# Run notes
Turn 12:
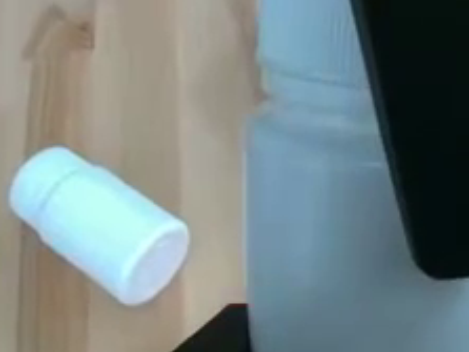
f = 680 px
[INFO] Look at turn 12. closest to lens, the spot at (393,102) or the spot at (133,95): the spot at (393,102)
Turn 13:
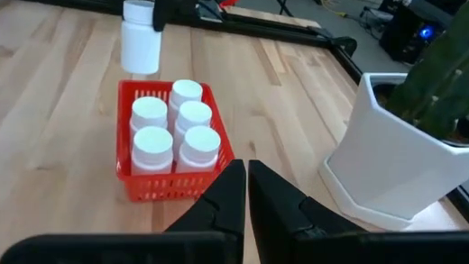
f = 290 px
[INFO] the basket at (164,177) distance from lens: 26 centimetres
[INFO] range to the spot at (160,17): 28 centimetres
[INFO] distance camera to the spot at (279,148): 42 centimetres
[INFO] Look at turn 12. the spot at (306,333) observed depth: 8 centimetres
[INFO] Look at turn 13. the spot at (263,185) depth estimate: 8 centimetres
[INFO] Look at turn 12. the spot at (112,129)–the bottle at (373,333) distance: 27 centimetres
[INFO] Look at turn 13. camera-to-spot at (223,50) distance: 60 centimetres
